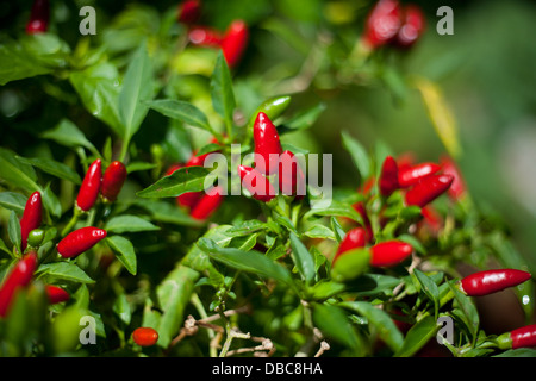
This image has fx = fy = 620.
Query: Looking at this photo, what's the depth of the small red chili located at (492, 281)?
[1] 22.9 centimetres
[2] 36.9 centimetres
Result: [1] 22.9 centimetres
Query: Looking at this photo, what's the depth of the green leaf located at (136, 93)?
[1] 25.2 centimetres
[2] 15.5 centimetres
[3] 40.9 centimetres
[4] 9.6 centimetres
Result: [1] 25.2 centimetres
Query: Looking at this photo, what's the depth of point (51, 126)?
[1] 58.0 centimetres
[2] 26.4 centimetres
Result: [2] 26.4 centimetres
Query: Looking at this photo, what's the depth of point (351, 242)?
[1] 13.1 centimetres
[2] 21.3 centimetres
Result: [2] 21.3 centimetres
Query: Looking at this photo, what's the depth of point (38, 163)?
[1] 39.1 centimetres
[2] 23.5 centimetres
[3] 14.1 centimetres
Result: [2] 23.5 centimetres
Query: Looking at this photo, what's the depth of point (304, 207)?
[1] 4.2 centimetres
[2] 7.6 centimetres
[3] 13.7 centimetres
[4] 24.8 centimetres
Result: [4] 24.8 centimetres
